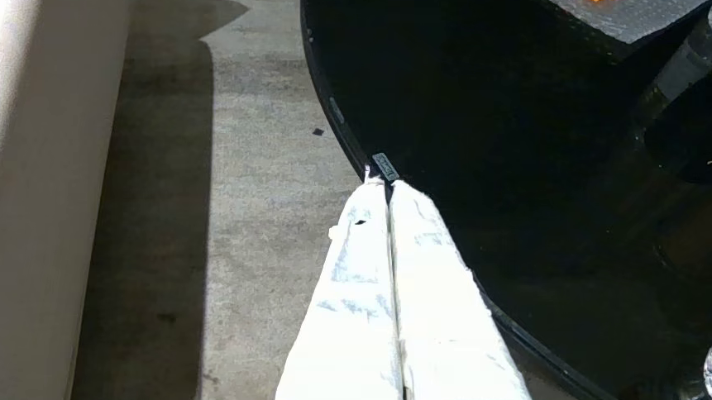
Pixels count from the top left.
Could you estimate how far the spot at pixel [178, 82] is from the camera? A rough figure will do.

99 cm.

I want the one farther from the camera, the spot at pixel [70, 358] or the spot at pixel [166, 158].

The spot at pixel [166, 158].

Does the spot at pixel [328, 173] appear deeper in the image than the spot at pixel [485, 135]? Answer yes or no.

Yes.

